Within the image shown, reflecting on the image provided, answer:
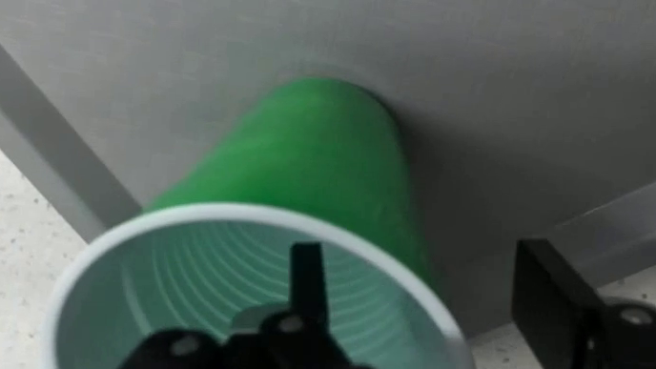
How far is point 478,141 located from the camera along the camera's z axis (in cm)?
24.1

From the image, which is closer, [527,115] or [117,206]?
[527,115]

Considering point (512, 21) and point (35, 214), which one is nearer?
point (512, 21)

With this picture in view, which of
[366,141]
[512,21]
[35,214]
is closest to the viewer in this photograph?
[366,141]

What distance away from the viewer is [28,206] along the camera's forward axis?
276mm

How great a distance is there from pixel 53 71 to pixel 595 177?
0.631ft

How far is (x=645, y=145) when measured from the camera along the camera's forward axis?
0.236 m

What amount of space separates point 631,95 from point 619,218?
0.043 m

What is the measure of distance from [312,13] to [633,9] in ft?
0.319

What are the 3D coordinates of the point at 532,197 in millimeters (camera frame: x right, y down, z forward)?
(72, 5, 249)

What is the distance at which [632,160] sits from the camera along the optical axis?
0.783ft

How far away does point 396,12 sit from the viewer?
22.3cm

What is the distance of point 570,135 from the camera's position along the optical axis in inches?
9.31

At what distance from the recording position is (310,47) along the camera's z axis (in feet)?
0.757

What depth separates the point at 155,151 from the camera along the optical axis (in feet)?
0.836

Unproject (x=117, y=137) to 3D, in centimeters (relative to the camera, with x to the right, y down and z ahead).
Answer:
(-7.8, -1.7, 25.4)

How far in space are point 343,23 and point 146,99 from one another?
0.075 m
